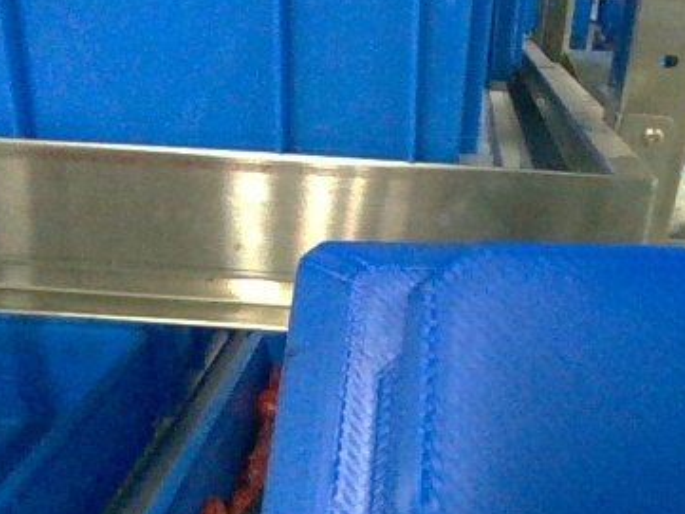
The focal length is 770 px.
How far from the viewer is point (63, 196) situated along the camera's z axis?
1.352 feet

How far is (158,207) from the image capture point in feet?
1.333

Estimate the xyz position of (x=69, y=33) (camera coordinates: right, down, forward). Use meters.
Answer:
(-0.131, -0.109, 0.396)

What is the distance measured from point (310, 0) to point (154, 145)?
0.364 feet

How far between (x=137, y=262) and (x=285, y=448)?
367mm

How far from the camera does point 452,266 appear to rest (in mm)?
70

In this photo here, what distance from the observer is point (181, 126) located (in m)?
0.407

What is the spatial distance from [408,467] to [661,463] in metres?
0.021

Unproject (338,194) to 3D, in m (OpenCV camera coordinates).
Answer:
(-0.001, -0.031, 0.388)

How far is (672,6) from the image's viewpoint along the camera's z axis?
1.484ft

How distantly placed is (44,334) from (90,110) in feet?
2.530

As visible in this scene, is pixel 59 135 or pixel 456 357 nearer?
pixel 456 357

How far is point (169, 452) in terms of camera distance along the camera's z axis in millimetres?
1079

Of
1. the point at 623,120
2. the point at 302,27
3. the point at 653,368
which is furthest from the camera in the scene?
the point at 623,120

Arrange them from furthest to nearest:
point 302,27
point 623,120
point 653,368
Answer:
1. point 623,120
2. point 302,27
3. point 653,368

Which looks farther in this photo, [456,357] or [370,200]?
[370,200]

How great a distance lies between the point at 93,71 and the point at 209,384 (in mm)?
877

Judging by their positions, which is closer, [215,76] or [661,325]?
[661,325]

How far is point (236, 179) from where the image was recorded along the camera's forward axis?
39.2cm

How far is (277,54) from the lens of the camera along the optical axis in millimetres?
376

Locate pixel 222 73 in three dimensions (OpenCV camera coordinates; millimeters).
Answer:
(-57, -90, 392)

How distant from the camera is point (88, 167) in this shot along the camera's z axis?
402mm

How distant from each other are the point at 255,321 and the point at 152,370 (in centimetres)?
73.9
